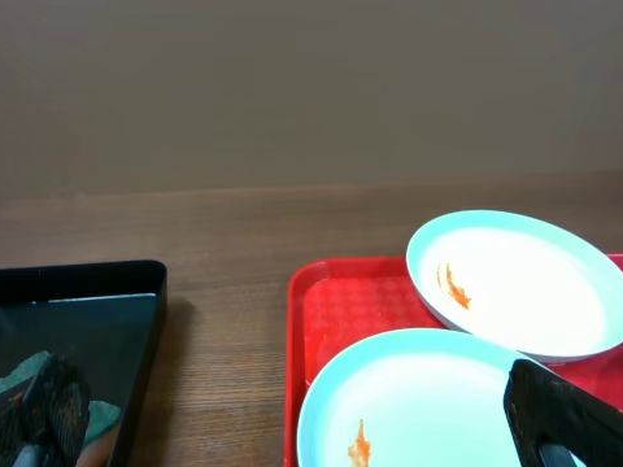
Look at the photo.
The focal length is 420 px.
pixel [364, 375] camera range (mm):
297
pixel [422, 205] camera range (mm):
557
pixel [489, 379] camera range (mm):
298
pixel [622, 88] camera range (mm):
602
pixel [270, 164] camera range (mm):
601
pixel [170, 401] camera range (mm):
289
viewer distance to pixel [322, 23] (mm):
516
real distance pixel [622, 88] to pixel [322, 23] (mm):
435
